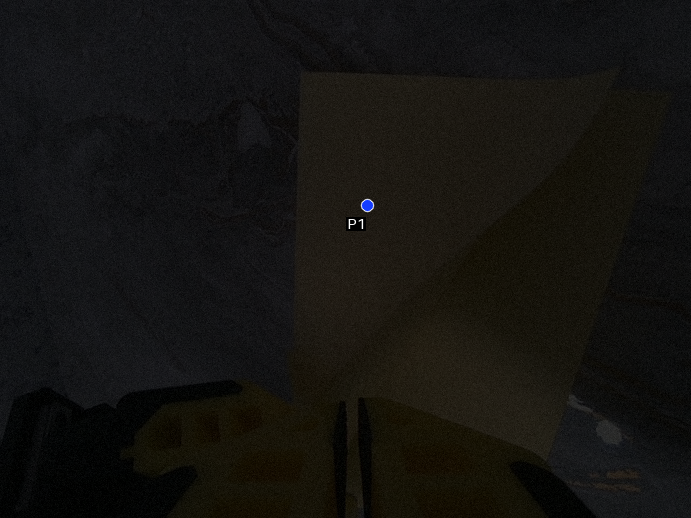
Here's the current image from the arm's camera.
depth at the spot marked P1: 13 cm.
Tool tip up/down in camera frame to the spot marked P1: Up.
